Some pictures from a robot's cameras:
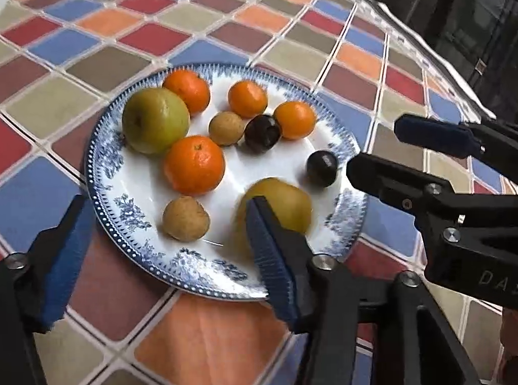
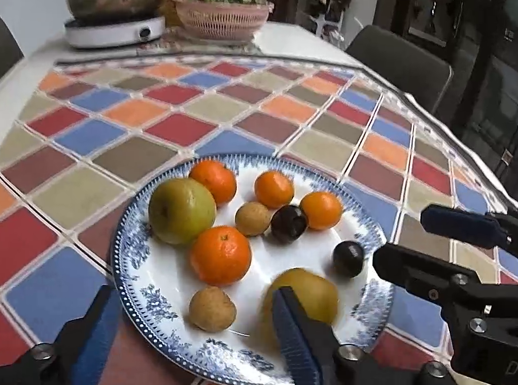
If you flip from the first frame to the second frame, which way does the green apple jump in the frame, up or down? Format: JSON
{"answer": "down"}
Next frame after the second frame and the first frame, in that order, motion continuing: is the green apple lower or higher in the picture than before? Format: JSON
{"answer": "higher"}
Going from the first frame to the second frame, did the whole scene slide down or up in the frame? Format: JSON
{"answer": "down"}
